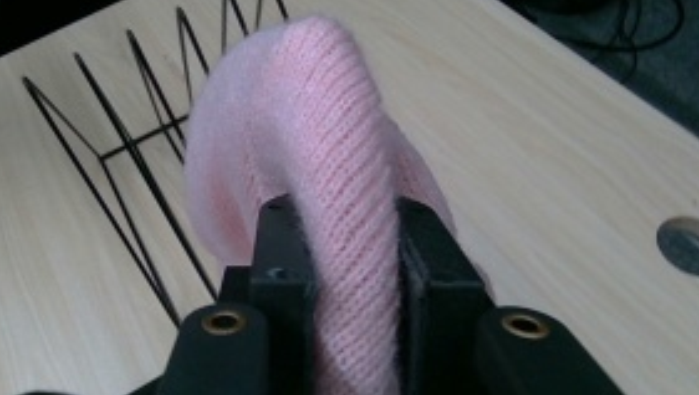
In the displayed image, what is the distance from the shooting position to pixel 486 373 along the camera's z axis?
0.069 metres

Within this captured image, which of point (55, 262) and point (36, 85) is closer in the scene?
point (55, 262)

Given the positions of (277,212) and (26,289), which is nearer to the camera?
(277,212)

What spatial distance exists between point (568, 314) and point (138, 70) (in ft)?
1.438

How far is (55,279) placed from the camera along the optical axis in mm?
403

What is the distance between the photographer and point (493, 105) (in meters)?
0.496

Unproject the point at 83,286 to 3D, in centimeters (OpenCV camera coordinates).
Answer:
(-20.7, 7.0, 40.0)

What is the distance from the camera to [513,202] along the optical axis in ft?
1.453

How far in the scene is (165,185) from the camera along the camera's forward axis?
1.477 feet

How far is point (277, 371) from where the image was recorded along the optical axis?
3.03 inches

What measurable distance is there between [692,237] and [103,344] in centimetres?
44.3

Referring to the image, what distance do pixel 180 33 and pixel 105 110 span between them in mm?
119

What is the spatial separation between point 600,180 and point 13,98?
544mm

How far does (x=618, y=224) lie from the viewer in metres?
0.432

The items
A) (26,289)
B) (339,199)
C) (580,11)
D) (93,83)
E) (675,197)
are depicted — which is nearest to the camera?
(339,199)

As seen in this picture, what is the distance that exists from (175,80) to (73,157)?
122mm

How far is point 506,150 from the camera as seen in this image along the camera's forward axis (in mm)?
471

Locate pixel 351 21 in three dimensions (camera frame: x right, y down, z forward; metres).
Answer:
(0.001, -0.182, 0.560)

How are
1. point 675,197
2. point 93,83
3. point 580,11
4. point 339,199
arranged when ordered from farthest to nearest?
point 580,11 → point 93,83 → point 675,197 → point 339,199

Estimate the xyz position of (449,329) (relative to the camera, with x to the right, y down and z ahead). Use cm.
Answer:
(1.4, 1.8, 7.7)

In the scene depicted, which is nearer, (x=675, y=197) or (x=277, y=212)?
(x=277, y=212)

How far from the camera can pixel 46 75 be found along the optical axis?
20.53 inches

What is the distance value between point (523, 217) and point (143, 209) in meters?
0.306
